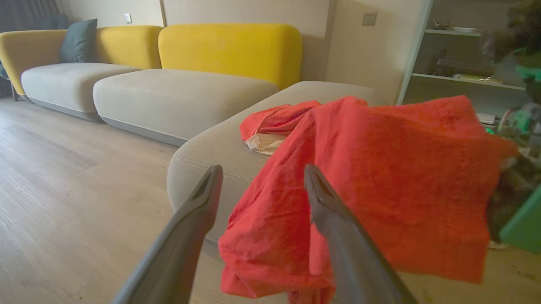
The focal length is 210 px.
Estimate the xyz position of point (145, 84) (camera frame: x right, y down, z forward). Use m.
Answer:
(-0.718, -0.359, 1.193)

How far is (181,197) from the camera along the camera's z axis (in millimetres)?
545

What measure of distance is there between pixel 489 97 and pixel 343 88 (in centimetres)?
97.0

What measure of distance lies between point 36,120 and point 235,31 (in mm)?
1745

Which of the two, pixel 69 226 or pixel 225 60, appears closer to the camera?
pixel 69 226

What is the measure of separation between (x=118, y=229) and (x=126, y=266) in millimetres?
168

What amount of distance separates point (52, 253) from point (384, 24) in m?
2.108

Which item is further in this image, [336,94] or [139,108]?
[139,108]

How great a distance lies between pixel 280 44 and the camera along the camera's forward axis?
1.282 metres

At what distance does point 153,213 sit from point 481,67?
1.802 metres

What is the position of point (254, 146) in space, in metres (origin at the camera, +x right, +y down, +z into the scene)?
(-0.034, 0.002, 0.490)

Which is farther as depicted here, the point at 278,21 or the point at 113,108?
the point at 278,21

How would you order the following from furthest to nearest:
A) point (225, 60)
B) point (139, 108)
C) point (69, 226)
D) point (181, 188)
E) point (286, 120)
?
1. point (225, 60)
2. point (139, 108)
3. point (69, 226)
4. point (181, 188)
5. point (286, 120)

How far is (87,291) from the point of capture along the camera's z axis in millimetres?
546

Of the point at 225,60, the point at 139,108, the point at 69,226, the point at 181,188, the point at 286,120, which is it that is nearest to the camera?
the point at 286,120

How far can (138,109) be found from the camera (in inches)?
46.53

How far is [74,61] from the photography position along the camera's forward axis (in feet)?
6.218

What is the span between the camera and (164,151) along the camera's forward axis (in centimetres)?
120.0

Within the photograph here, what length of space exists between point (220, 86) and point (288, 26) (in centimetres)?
59.6

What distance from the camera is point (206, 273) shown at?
1.980ft

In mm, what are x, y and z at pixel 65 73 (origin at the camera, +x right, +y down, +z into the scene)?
(-1514, -545, 1479)

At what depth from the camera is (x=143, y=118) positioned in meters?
1.195

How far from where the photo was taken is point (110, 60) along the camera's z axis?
1930mm
